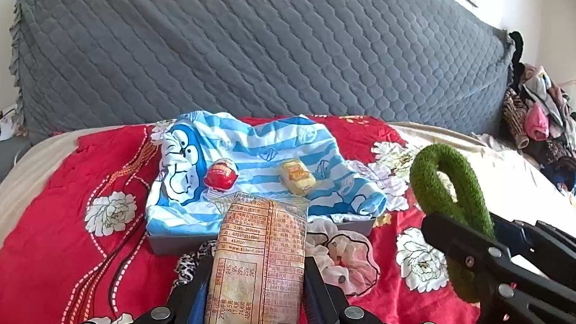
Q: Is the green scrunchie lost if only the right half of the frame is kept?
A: no
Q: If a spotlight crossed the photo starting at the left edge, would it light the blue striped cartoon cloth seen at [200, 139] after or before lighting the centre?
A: before
